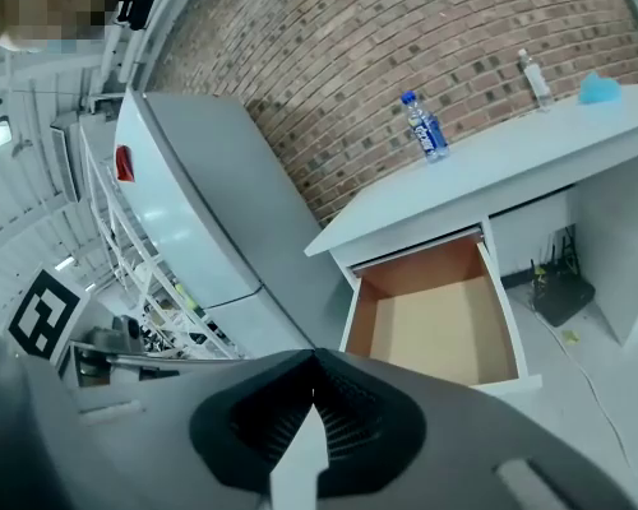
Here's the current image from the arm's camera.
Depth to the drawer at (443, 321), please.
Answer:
0.347 meters.
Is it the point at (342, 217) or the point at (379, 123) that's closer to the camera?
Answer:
The point at (342, 217).
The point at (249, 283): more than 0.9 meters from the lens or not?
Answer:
No.
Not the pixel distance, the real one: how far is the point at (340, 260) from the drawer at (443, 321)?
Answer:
0.261 meters.
